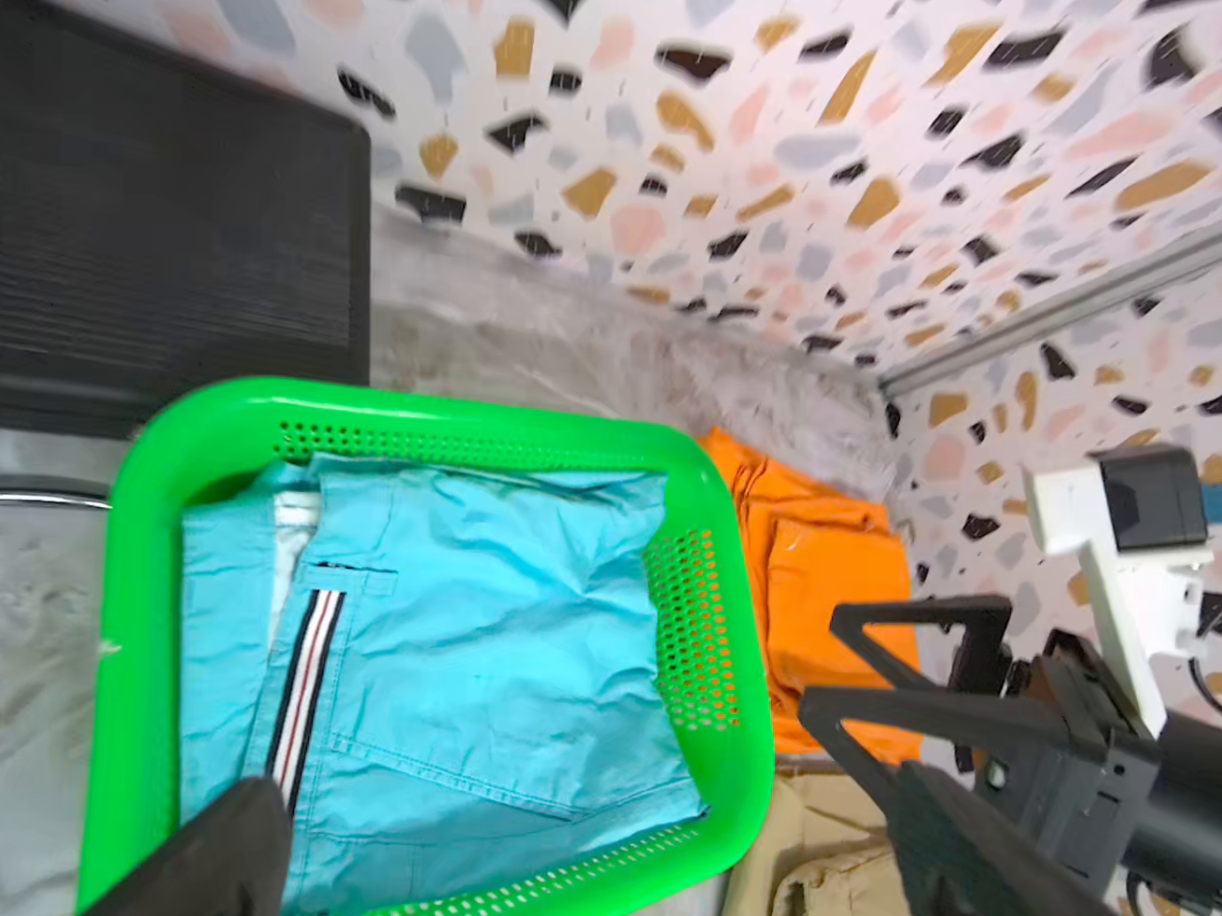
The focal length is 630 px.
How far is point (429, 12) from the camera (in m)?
0.358
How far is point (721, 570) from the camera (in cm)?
44.1
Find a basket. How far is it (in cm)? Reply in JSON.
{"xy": [211, 442], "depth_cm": 28.9}
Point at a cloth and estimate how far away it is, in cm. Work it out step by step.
Location: (460, 730)
Endpoints: (239, 697), (654, 645)
Size in the image = sqrt((654 - 239)^2 + (697 - 645)^2) = 418 px
True size ≈ 25.9 cm
Depth = focal length * true size / size in the image = 630 * 25.9 / 418 = 39.0 cm
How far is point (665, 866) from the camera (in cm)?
35.0
